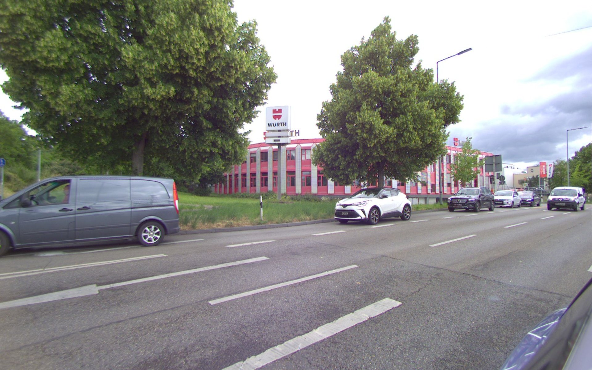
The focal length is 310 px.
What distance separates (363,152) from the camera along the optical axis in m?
17.5

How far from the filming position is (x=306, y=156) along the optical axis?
40.2 metres

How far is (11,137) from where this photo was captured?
2749cm

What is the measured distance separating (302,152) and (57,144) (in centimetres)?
3115

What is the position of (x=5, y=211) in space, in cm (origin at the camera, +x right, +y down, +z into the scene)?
(-636, 63, 679)

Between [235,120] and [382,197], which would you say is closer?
[235,120]

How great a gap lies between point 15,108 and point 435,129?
1876 centimetres

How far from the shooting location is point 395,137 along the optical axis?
56.0 feet

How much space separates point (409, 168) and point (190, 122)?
49.1 feet

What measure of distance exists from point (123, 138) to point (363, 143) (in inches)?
475

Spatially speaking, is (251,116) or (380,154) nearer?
(251,116)

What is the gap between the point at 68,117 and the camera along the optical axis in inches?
370

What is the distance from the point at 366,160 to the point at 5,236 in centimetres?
1737

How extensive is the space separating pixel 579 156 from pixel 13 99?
80.3 metres

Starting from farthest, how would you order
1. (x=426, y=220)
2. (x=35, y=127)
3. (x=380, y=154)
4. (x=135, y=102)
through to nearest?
(x=380, y=154), (x=426, y=220), (x=35, y=127), (x=135, y=102)

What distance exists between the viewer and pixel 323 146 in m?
19.3

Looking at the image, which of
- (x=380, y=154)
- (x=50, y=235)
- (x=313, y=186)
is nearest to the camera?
(x=50, y=235)

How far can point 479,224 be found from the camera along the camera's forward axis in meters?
12.1

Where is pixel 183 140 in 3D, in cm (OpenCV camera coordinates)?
(-401, -145, 1127)

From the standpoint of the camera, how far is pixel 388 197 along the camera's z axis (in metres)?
13.2

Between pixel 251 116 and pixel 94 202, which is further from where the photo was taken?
pixel 251 116

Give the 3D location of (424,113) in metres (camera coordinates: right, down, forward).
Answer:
(7.34, -3.61, 17.01)

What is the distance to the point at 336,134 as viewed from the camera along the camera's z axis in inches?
746
